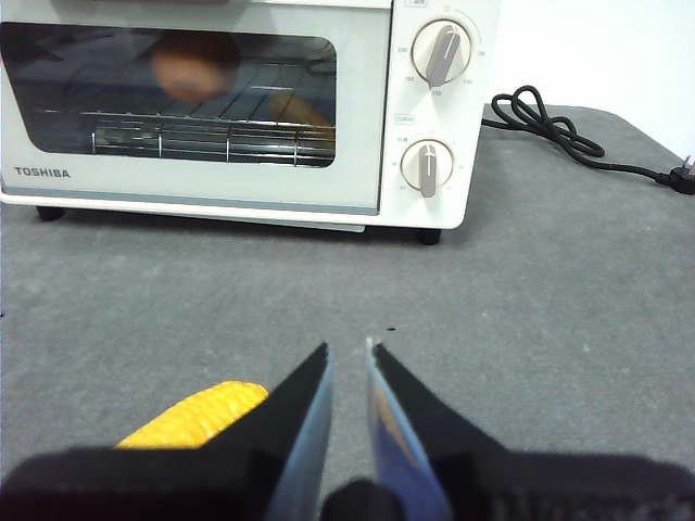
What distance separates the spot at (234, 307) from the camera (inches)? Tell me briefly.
The spot at (234, 307) is at a depth of 12.9 in.
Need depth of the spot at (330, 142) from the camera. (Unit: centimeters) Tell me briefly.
The z-distance from the camera to the spot at (330, 142) is 34.7 cm.
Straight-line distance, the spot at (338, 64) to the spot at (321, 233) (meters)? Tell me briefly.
The distance of the spot at (338, 64) from the spot at (321, 233) is about 0.144 m.
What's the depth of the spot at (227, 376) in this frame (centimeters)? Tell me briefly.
The distance from the camera to the spot at (227, 376) is 27.8 cm.
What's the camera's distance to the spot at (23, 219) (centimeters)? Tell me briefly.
The spot at (23, 219) lies at roughly 40.6 cm from the camera.
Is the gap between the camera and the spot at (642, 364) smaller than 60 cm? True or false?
true
